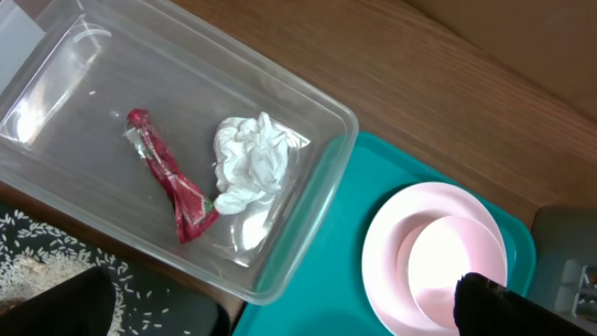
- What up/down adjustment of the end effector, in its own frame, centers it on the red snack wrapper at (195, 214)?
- down 13.2 centimeters
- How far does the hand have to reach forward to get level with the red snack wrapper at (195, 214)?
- 22.5 centimeters
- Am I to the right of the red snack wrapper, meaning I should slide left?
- yep
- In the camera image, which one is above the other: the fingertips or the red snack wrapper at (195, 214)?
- the red snack wrapper at (195, 214)
